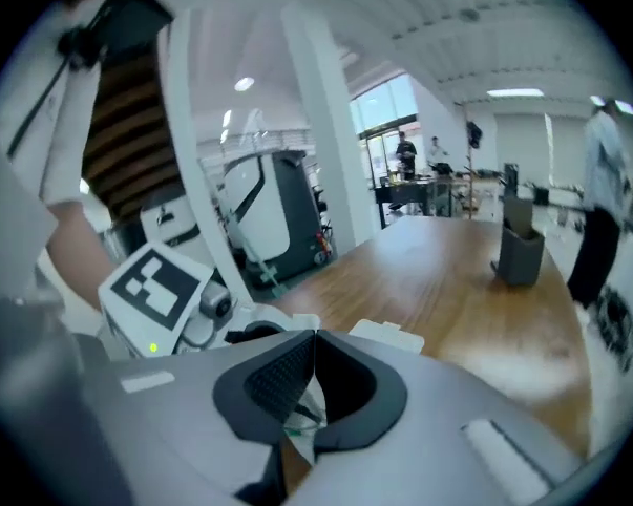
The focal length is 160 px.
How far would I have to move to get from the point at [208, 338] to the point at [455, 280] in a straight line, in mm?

~404 mm

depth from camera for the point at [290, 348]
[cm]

~7.5 cm

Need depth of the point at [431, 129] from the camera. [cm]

~338.2 cm

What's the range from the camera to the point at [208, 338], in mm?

~99 mm

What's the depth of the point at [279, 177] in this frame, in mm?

~1135 mm

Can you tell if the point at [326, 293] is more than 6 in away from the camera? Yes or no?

Yes

